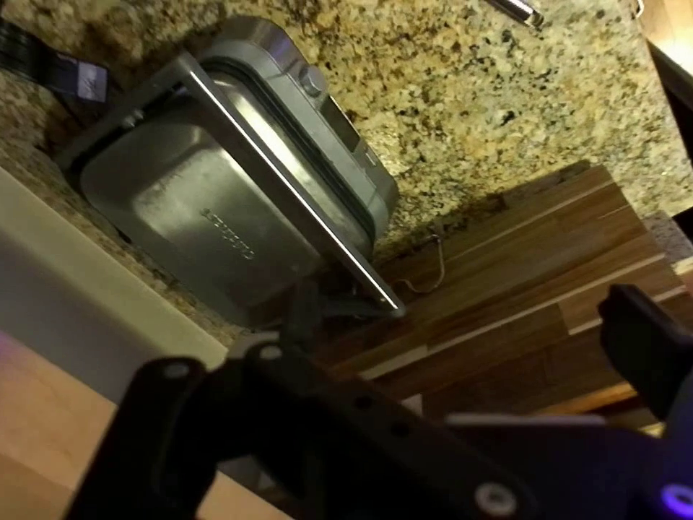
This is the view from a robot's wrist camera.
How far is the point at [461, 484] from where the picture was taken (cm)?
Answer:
Roughly 7.1 centimeters
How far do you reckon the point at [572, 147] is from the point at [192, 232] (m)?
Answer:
Roughly 0.475 meters
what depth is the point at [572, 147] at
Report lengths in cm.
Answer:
Roughly 66.1 centimeters
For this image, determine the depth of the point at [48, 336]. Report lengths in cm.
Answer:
Roughly 58.0 centimeters
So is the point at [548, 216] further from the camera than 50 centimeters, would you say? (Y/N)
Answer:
Y
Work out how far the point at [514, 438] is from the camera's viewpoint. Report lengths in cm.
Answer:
Roughly 9.2 centimeters
